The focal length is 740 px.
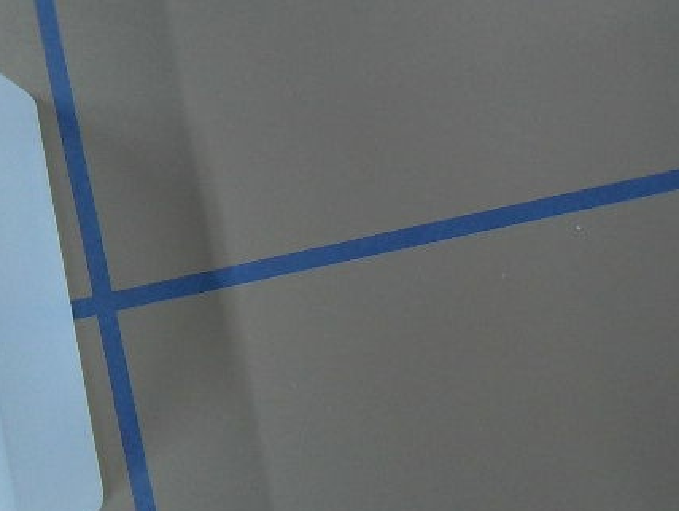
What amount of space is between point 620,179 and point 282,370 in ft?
0.64

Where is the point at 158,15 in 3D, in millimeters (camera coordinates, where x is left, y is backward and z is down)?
(93, -391, -124)

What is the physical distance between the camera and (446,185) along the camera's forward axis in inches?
14.62

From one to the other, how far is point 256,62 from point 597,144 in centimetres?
17.8

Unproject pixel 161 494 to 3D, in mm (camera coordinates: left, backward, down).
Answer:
(90, -383, 121)

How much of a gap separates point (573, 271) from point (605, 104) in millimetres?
86

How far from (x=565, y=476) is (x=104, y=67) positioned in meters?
0.31

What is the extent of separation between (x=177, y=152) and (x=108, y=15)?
80mm

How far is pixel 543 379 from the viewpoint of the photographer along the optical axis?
0.36m

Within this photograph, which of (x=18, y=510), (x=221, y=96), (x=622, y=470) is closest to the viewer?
(x=18, y=510)

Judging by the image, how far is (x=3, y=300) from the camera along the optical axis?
1.053 feet

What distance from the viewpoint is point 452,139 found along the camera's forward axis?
37.2 cm

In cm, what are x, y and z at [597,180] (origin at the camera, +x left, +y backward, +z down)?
(-12.9, -36.3, -3.8)

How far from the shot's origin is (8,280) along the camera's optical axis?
32.9 cm

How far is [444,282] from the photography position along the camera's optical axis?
0.37 metres

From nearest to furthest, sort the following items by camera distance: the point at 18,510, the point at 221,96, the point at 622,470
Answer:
the point at 18,510 < the point at 622,470 < the point at 221,96

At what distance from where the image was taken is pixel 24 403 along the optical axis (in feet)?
1.06

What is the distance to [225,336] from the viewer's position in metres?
0.38

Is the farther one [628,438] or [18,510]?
[628,438]

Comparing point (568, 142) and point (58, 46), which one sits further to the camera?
point (58, 46)

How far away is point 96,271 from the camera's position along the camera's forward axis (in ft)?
1.28

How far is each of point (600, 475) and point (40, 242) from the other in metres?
0.30

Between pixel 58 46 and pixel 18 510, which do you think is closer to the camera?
pixel 18 510
